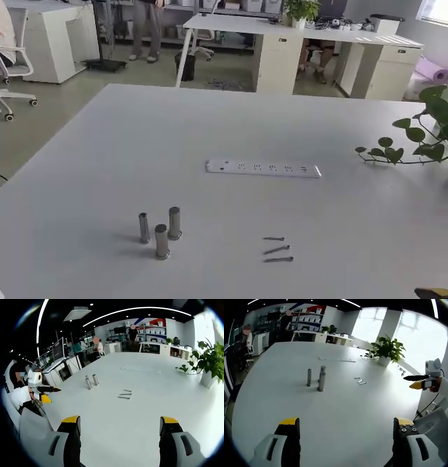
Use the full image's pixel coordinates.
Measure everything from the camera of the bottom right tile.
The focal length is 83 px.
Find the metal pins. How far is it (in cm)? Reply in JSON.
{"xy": [321, 379], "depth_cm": 25.2}
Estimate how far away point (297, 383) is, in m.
0.269
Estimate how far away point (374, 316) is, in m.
2.579
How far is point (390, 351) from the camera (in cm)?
73.7
